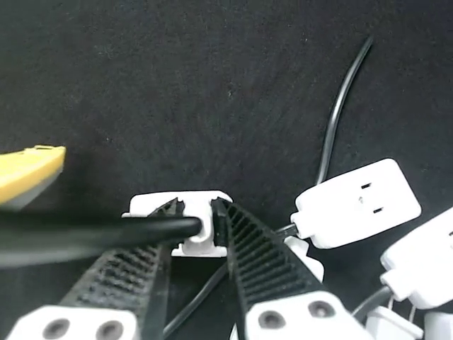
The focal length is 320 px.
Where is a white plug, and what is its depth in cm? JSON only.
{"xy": [365, 201], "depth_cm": 14.5}
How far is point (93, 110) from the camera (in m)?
0.193
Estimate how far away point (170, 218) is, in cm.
11.0
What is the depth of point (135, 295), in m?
0.083
